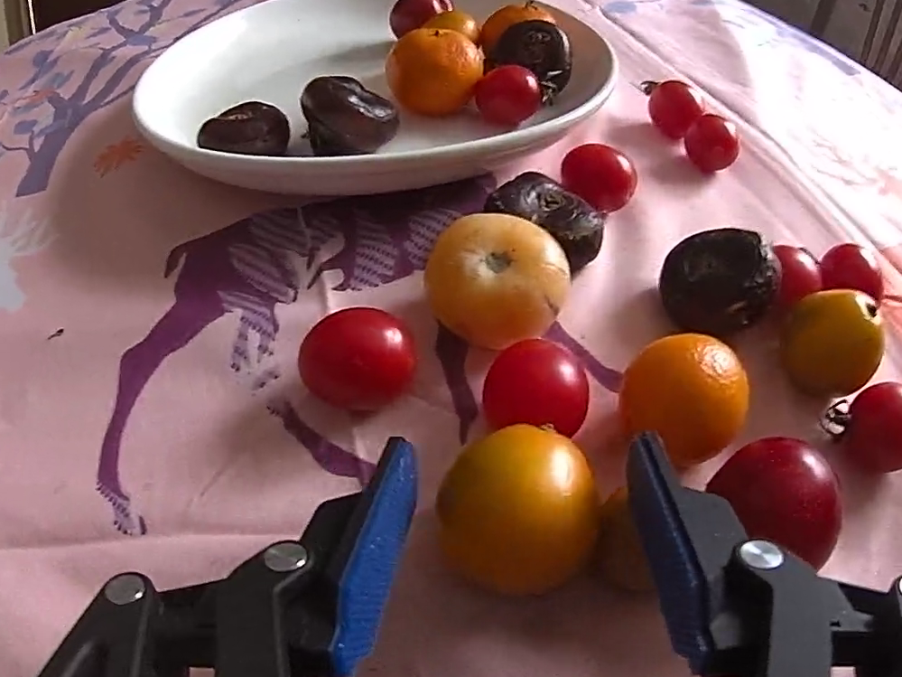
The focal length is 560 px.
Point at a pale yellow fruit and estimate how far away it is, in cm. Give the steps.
Position in the image: (497, 281)
Edges: (433, 249), (559, 313)
Apparent size = sqrt((559 - 433)^2 + (313 - 249)^2) = 141 px
Physical size ≈ 4.2 cm
Distance from the camera = focal length * physical size / apparent size = 560 * 4.2 / 141 = 16.7 cm
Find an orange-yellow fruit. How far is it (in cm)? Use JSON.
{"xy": [517, 510], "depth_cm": 11.0}
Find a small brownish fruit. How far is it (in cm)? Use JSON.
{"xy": [621, 547], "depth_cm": 11.8}
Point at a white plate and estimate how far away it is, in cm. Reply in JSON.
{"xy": [239, 52], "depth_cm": 28.6}
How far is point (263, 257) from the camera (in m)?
0.194
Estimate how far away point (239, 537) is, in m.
0.125
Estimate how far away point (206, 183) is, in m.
0.222
